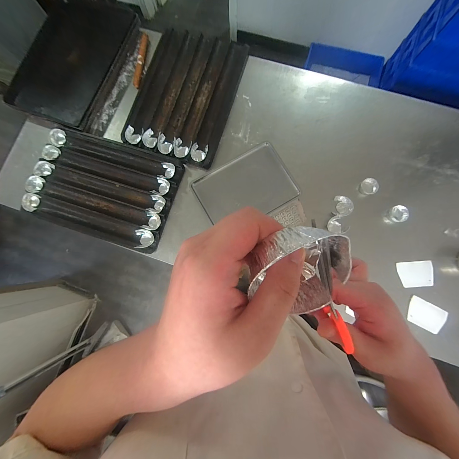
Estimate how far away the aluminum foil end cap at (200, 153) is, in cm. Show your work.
Opposite edges: (196, 142), (196, 162)
True size ≈ 8.5 cm
Apparent size = 162 - 142 = 20 px
Focal length ≈ 200 px
Distance from the camera = focal length · true size / apparent size = 200 · 8.5 / 20 = 85.0 cm
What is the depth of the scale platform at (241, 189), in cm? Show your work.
Opposite edges: (210, 222), (291, 176)
True size ≈ 33.2 cm
Apparent size = √((291 - 210)² + (222 - 176)²) = 93 px
Distance from the camera = focal length · true size / apparent size = 200 · 33.2 / 93 = 71.4 cm
